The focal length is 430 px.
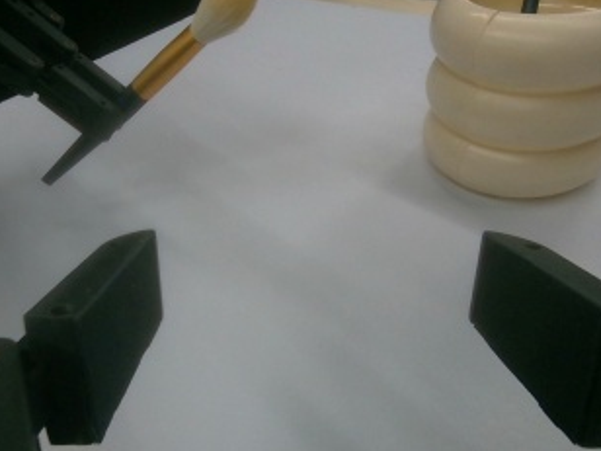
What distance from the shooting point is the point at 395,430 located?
17.0cm

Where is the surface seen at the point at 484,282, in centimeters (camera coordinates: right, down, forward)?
(4.2, 1.3, 9.9)

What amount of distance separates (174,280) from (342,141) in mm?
157

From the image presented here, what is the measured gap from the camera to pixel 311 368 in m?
0.19

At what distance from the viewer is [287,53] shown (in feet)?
1.43

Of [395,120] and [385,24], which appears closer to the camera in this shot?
[395,120]

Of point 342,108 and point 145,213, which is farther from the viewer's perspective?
point 342,108

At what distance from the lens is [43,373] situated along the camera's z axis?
2.45 inches

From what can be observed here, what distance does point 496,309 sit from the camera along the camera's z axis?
3.76 inches

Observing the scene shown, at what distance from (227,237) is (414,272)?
11.1 cm

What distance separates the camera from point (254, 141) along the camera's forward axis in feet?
1.08

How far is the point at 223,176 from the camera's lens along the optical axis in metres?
0.30

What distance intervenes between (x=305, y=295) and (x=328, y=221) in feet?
0.18

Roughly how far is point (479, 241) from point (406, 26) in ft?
0.98

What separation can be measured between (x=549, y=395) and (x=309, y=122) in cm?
28.4

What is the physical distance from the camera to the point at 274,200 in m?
0.28

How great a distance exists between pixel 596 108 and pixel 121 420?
259mm

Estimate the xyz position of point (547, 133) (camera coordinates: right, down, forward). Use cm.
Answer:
(11.9, -4.4, 21.1)

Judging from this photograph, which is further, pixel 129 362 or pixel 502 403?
pixel 502 403

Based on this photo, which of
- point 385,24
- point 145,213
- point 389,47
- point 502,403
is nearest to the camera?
point 502,403

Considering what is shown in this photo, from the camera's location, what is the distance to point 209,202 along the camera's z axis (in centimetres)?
28.3

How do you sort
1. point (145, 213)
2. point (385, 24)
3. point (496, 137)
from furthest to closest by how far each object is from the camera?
point (385, 24) → point (145, 213) → point (496, 137)

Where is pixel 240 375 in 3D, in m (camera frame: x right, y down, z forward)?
(-0.027, 0.069, 0.193)
